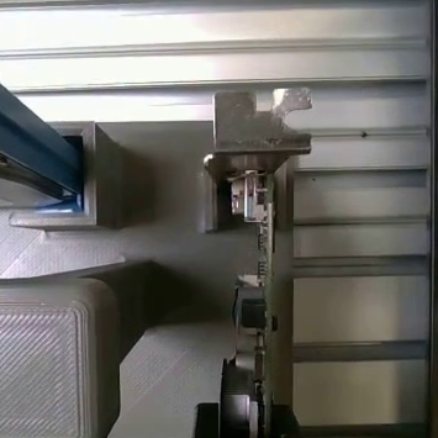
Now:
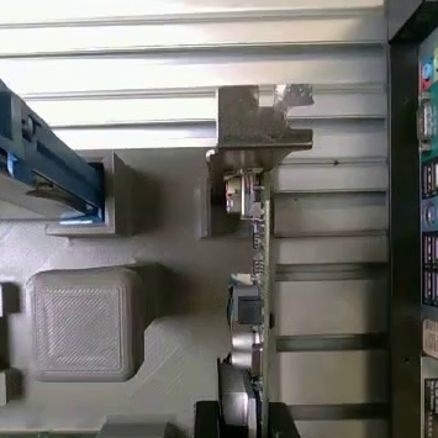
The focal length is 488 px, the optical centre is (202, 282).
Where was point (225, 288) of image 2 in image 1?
[231, 289]
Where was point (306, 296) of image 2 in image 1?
[328, 296]
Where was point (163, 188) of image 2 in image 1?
[159, 170]
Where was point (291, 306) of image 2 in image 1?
[311, 307]
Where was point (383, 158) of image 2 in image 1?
[423, 129]
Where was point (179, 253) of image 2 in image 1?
[176, 245]
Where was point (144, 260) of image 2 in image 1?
[135, 258]
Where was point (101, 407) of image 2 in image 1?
hidden
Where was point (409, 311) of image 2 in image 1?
out of view
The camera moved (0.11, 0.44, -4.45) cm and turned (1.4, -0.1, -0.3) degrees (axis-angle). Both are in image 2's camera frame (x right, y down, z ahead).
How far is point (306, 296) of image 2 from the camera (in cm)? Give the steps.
Match in image 1: (328, 296)
Lens distortion: small
With the camera's turn undone = (328, 296) rotated by (-1.4, 0.1, 0.3) degrees = (329, 309)
Disparity in x = 329 - 306 = 23 px
Pixels from centre = 329 - 202 = 127 px
Depth = (focal length × move right - pixels from centre × move ahead) / disparity = (488 × 0.11 - 127 × (-4.45)) / 23 = (53.68 - (-565.15)) / 23 = 618.83 / 23 = 26.9 cm
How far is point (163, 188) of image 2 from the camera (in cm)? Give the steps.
Match in image 1: (159, 170)
Lens distortion: small
With the camera's turn undone = (159, 170) rotated by (-1.4, 0.1, 0.3) degrees = (161, 182)
Disparity in y = 182 - 188 = -6 px, too small to triangulate
Depth by eye ≈ 25.7 cm
